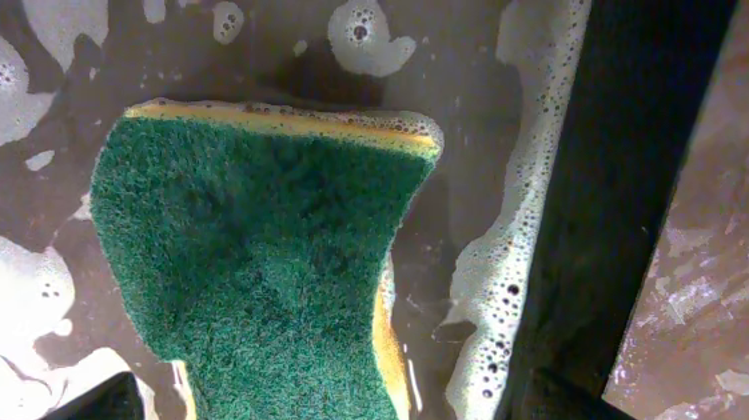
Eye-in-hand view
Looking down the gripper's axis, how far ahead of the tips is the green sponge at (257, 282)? 1 cm
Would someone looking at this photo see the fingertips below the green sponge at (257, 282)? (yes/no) Yes
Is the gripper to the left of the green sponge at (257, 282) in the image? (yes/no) No
